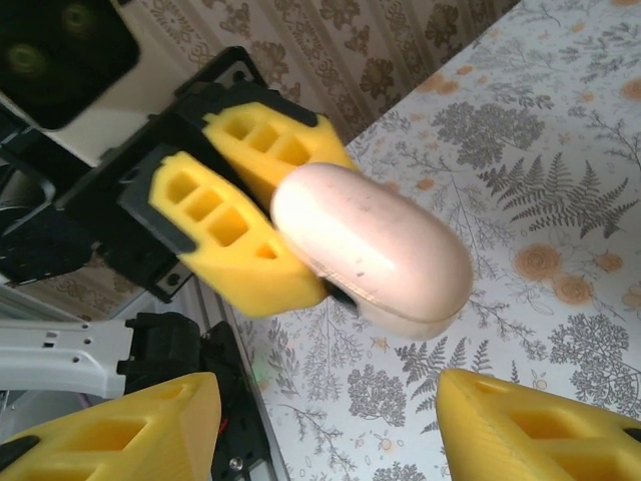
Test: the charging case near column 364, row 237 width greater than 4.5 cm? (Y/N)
N

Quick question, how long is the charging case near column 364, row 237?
5.3 cm

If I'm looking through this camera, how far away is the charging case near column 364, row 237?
8.8 cm

